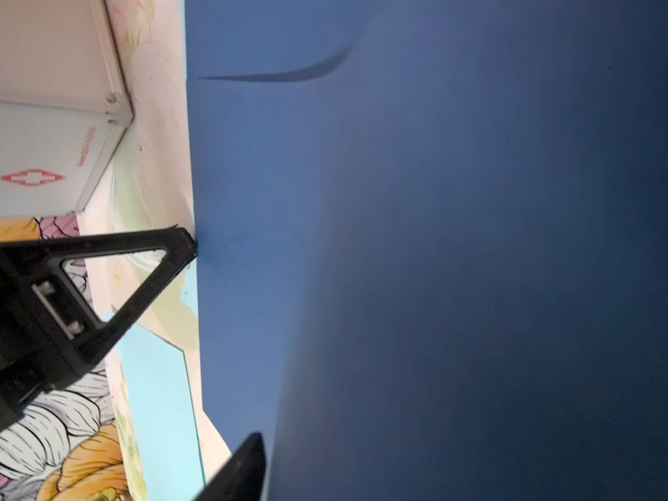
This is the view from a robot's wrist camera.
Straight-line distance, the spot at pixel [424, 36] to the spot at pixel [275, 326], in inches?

5.1

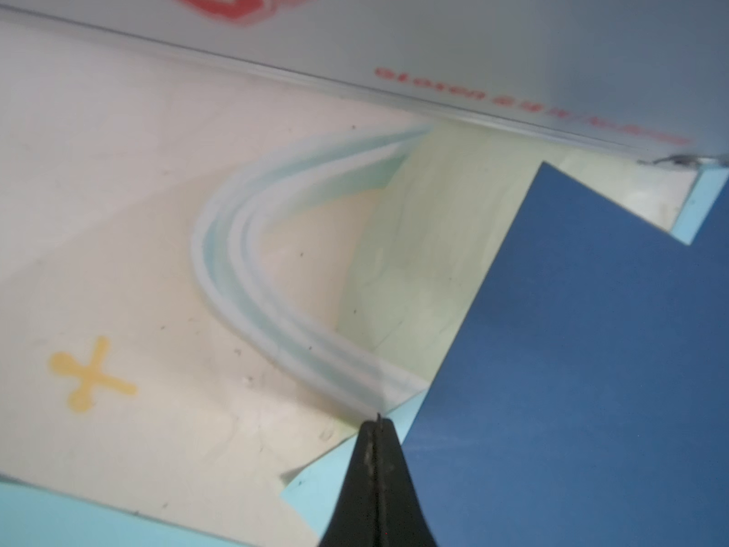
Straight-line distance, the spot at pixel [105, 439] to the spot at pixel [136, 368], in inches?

0.9

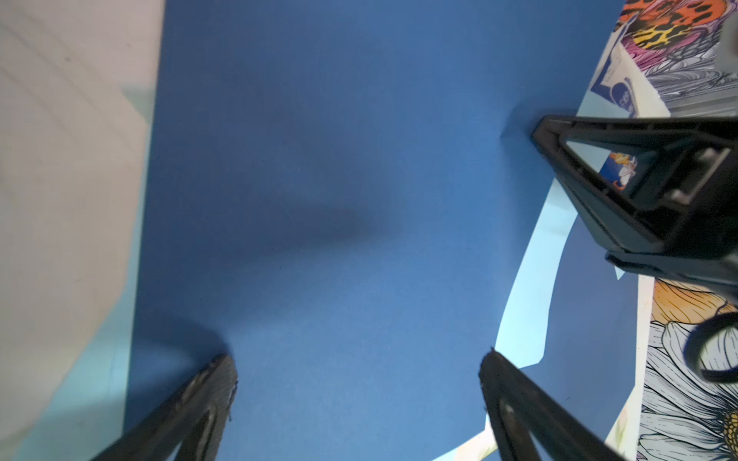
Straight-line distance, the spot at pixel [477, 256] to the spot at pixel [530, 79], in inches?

4.5

